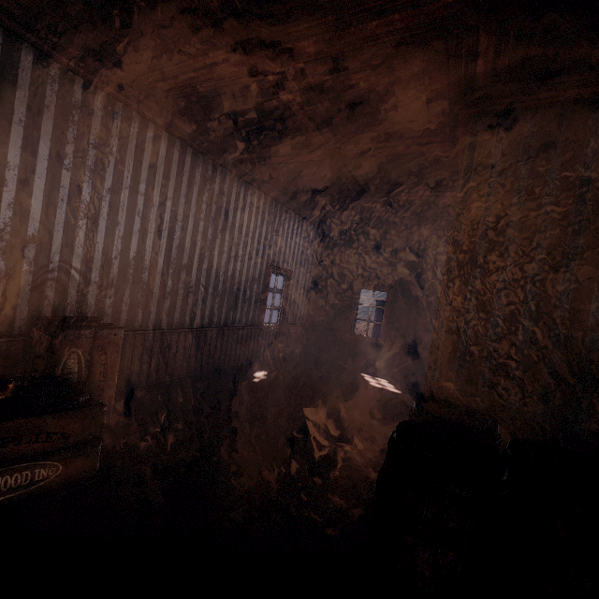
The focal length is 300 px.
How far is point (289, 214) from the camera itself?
750 cm

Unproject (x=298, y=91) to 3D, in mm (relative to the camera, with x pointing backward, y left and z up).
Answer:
(-3279, 15, 2280)

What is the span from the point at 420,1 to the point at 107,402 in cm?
447

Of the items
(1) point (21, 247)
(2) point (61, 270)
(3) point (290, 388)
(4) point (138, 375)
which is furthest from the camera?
(3) point (290, 388)

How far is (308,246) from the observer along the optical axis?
28.3ft

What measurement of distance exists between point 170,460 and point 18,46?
4219 millimetres

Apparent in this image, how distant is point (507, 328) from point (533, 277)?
1.64ft

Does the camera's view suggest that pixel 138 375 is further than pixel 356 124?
Yes

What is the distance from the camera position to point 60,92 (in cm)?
319

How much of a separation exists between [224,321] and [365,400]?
3.10 m

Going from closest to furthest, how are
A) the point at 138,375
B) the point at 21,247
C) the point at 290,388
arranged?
the point at 21,247
the point at 138,375
the point at 290,388

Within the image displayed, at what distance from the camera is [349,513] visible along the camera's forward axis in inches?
99.9

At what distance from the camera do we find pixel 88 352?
9.75 ft

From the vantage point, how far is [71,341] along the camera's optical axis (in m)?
2.84

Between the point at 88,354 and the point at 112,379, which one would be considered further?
the point at 112,379

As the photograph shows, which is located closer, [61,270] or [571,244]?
[571,244]

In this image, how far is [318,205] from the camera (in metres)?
7.36

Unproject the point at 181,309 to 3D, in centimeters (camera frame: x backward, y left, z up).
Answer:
(-501, 198, -16)

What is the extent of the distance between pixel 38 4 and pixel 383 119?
346cm

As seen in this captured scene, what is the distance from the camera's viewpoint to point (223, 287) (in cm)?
581

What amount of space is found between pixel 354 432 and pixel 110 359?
123 inches

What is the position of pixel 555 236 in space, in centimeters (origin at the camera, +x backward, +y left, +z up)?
(-258, -221, 55)

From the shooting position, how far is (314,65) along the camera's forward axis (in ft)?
9.41
